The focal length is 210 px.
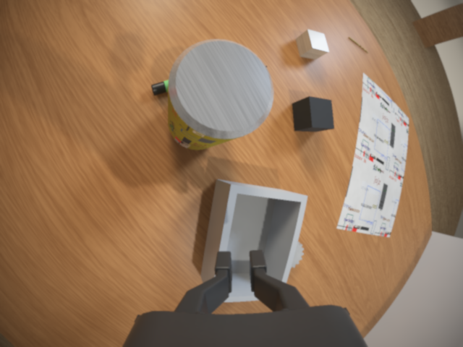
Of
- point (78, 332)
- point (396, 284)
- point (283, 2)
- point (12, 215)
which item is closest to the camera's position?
point (12, 215)

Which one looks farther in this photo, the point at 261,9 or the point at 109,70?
the point at 261,9

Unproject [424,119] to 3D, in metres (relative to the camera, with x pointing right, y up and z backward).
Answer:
(2.144, 0.605, -1.528)

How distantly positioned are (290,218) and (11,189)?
0.354 m

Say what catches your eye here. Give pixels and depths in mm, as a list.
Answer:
- bin (252, 232): 253 mm
- can (217, 94): 110 mm
- cube (312, 114): 229 mm

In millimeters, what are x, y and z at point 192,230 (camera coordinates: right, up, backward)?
(-45, -66, -233)

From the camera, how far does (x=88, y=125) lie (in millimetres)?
190

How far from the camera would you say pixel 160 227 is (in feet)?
0.728

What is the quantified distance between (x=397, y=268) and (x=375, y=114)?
427 mm

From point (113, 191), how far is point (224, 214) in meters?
0.126

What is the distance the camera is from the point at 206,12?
220mm

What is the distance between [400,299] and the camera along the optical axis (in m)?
0.418

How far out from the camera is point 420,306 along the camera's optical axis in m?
0.343

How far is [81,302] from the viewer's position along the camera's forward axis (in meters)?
0.190

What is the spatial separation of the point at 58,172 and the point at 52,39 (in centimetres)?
18.3

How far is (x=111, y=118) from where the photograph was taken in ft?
0.651

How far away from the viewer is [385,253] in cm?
36.7

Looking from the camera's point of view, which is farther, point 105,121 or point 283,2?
point 283,2
